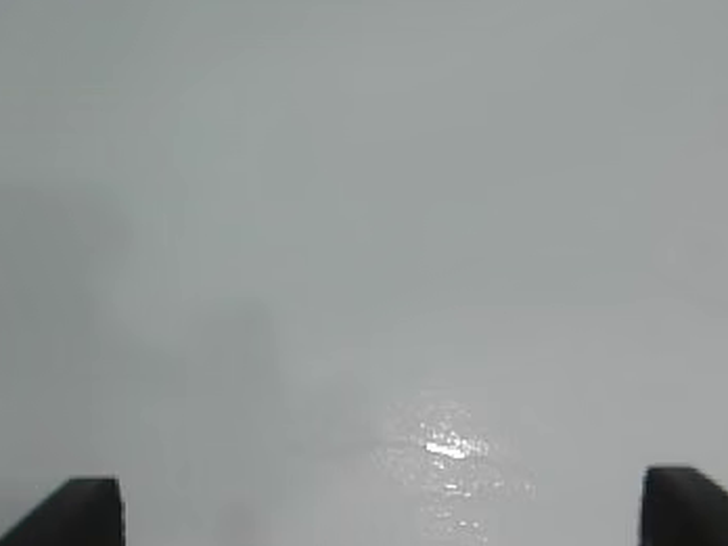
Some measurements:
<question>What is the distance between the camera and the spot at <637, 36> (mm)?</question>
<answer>488</answer>
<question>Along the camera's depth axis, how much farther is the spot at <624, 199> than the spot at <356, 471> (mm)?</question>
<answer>67</answer>
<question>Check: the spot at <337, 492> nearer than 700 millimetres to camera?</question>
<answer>yes</answer>
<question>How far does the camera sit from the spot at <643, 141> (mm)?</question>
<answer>451</answer>
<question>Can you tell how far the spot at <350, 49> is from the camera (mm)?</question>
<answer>482</answer>
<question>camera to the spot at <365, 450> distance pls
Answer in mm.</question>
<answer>370</answer>
